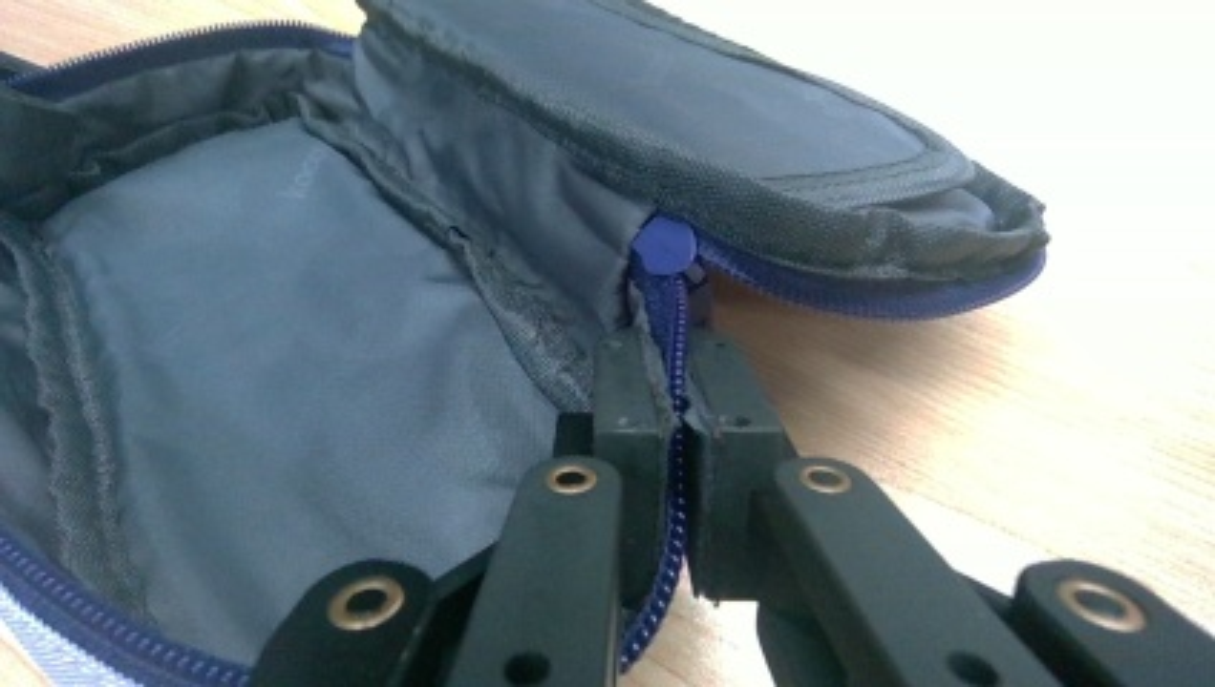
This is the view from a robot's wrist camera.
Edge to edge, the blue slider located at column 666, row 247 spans 0.011m.
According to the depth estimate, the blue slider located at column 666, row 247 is 0.108m from the camera.
